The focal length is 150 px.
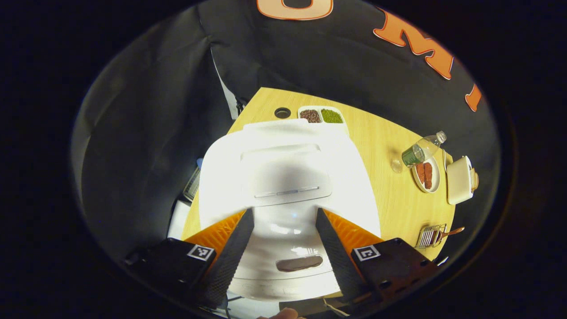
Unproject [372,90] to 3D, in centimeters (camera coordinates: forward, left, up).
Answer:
(42.2, -35.3, 31.0)

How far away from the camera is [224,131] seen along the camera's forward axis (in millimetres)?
1084

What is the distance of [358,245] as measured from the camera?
74 millimetres

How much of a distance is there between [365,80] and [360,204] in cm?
52.1

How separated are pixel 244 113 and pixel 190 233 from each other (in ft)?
1.591

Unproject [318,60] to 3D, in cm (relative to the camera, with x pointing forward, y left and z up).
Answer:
(40.5, -13.4, 42.9)

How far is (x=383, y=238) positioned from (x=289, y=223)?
0.321m

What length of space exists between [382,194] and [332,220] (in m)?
0.309

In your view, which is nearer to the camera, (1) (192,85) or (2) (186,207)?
(1) (192,85)

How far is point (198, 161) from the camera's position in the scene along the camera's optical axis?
3.007 feet

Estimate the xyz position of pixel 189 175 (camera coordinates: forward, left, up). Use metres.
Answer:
(0.864, 0.682, -0.133)

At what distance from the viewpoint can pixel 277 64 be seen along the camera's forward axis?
490mm

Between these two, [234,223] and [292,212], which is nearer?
[234,223]

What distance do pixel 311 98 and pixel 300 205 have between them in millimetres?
492

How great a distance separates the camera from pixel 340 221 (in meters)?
0.117

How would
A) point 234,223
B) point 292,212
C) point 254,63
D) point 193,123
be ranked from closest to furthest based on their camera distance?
1. point 234,223
2. point 292,212
3. point 254,63
4. point 193,123

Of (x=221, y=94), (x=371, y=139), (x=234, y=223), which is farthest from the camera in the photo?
(x=221, y=94)

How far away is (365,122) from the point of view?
44.9 centimetres

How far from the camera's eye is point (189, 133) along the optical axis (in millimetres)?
674

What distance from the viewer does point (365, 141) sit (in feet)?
1.336

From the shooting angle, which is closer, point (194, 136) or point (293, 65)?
point (293, 65)

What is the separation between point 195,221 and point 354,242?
399 millimetres

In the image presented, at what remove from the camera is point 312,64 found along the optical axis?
43.5 centimetres
